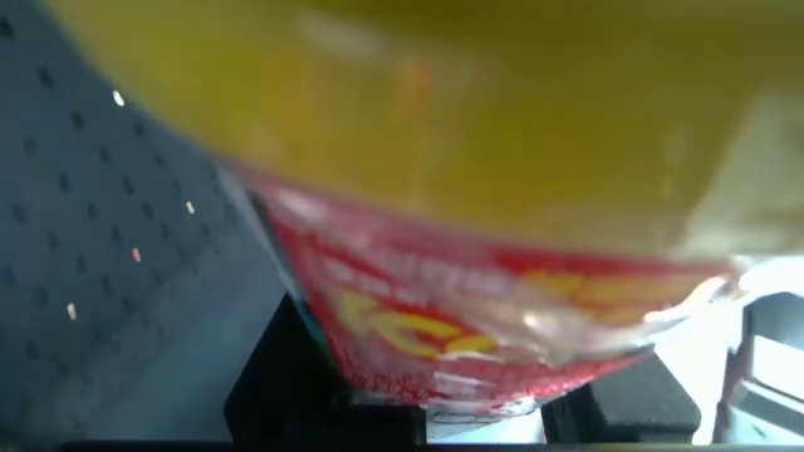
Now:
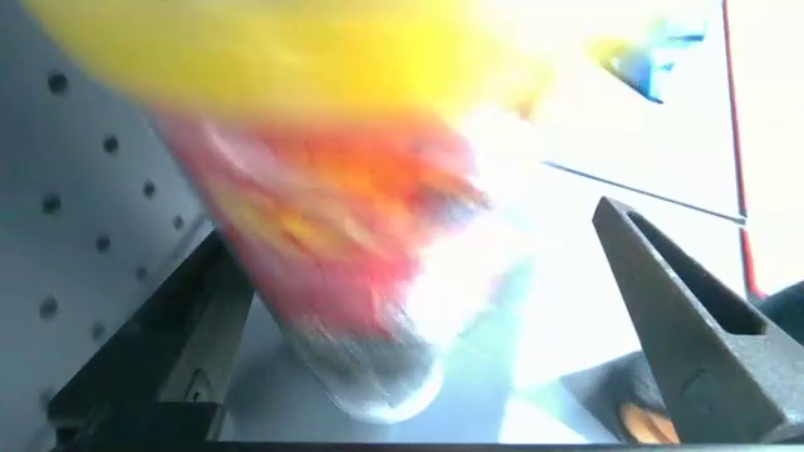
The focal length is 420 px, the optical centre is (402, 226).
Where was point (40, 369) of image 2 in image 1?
[179, 238]
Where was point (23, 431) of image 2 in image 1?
[167, 264]
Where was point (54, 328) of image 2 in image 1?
[187, 222]
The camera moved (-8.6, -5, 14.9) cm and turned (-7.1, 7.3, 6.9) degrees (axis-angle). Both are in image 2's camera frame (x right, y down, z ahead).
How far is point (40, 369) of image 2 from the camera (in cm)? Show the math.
In image 1: (179, 238)
Lens distortion: small
With the camera's turn undone = (179, 238) rotated by (7.1, -7.3, -6.9) degrees = (105, 217)
Parallax in y = 217 - 369 = -152 px
Pixels from centre = 217 - 226 = -9 px
Depth = (focal length * move down - pixels from centre * move ahead) / parallax = (420 * (-5) - (-9) * 14.9) / (-152) = (-2100 - (-134.1)) / (-152) = -1965.9 / (-152) = 12.9 cm
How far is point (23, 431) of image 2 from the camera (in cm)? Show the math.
In image 1: (167, 264)
Lens distortion: small
With the camera's turn undone = (167, 264) rotated by (7.1, -7.3, -6.9) degrees = (97, 246)
Parallax in y = 246 - 431 = -185 px
Pixels from centre = 246 - 226 = 20 px
Depth = (focal length * move down - pixels from centre * move ahead) / parallax = (420 * (-5) - 20 * 14.9) / (-185) = (-2100 - 298) / (-185) = -2398 / (-185) = 13.0 cm
